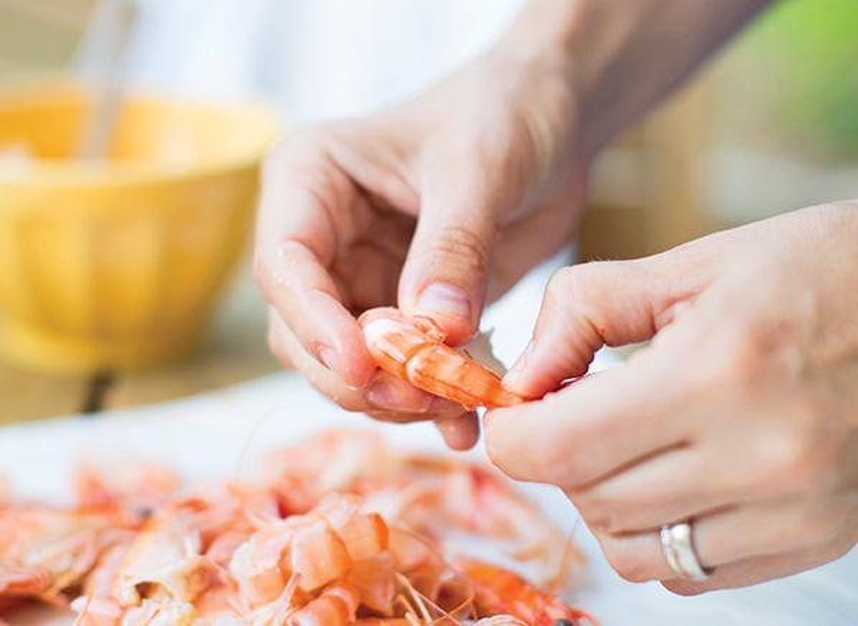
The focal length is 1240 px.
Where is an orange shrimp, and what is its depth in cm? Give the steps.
Pixel: (431, 359)
Opposite edges: (359, 319), (511, 405)
Apparent size = sqrt((511 - 359)^2 + (405 - 319)^2) = 175 px
Real size ≈ 5.5 cm
Distance = focal length * real size / apparent size = 1240 * 5.5 / 175 = 39.0 cm
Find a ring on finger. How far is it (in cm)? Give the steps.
Pixel: (683, 552)
Opposite edges: (667, 524), (698, 579)
Apparent size = sqrt((698 - 667)^2 + (579 - 524)^2) = 63 px
Real size ≈ 1.8 cm
Distance = focal length * real size / apparent size = 1240 * 1.8 / 63 = 35.4 cm
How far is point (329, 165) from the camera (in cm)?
49.0
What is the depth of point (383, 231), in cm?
53.6
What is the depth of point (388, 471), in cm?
55.3
